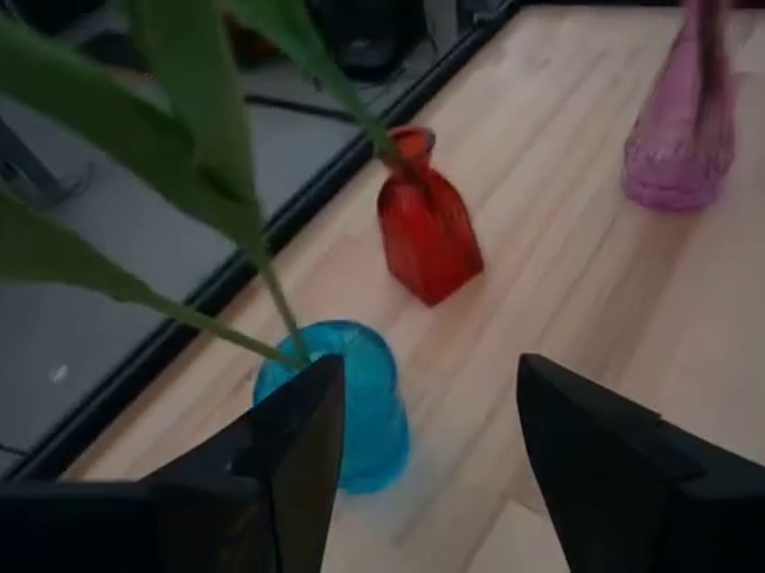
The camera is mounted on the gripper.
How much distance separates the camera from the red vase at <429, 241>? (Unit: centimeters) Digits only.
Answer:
32.6
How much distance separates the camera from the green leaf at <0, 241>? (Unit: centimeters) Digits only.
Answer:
11.0
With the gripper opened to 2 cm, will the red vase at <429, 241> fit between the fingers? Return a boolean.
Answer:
false
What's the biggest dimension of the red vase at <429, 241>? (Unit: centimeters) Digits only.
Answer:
11.5
